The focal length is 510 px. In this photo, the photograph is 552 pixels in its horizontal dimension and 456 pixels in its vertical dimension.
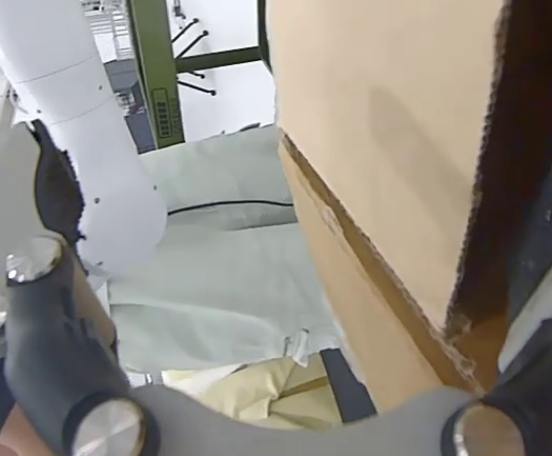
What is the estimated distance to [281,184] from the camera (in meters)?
0.844

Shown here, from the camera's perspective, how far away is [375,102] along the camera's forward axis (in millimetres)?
130

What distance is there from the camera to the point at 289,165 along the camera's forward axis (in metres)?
0.220

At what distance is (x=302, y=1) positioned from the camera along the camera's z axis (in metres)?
0.153

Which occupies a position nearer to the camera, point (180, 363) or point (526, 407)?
point (526, 407)

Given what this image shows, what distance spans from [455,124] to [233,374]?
1418 millimetres

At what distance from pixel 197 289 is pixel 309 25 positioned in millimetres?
678

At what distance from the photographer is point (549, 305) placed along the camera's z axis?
8.0 cm

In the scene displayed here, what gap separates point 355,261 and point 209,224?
676 mm

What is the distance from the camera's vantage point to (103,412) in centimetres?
6.6

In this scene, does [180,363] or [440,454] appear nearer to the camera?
[440,454]

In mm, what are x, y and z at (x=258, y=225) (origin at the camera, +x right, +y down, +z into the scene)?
(-37, -5, 854)

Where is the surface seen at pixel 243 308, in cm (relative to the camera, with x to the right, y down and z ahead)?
(-5.4, 11.4, 80.5)

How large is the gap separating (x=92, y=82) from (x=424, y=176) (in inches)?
16.65

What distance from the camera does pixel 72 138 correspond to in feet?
1.580

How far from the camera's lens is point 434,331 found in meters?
0.145

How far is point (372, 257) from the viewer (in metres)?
0.169

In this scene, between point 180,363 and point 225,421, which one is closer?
point 225,421

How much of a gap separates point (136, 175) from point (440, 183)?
0.450 meters

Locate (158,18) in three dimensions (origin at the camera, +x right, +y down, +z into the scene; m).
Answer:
(-0.196, -0.324, 0.754)

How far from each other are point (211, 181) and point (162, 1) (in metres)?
0.297
